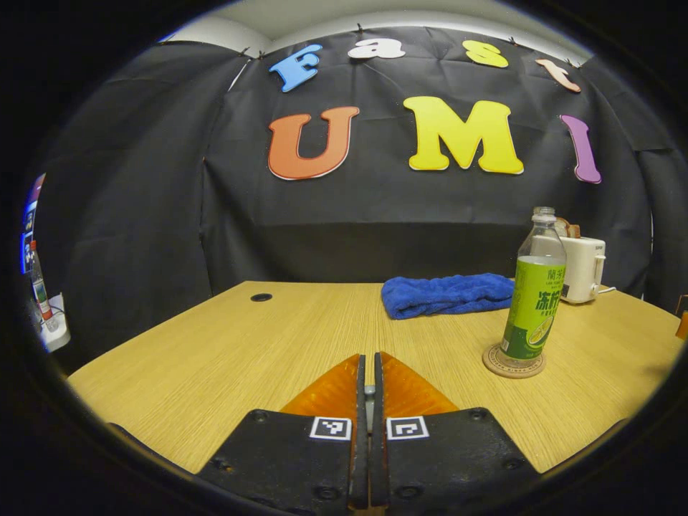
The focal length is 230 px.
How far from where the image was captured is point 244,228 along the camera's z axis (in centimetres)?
64.1

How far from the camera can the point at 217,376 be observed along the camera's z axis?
0.667 feet

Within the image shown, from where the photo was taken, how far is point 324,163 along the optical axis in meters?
0.563

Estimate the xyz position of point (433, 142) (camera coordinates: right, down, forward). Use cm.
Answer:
(22.2, -34.0, 48.1)

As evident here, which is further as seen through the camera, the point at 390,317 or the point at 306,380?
the point at 390,317

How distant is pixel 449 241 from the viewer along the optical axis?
503 mm

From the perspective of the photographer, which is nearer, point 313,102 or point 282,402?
point 282,402

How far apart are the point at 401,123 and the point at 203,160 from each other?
64.8cm

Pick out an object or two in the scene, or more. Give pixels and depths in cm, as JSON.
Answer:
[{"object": "table", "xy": [254, 344], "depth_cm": 29.0}]

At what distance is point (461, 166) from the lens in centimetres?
47.1

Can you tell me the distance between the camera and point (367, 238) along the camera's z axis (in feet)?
1.809

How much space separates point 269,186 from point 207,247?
303mm

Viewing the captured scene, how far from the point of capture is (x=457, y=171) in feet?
1.559

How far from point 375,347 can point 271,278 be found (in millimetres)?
458

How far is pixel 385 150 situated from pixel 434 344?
0.517m

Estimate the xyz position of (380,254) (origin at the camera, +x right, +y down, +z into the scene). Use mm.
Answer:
(89, -9, 554)

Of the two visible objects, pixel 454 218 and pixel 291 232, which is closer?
pixel 454 218

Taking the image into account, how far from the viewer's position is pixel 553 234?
0.147m
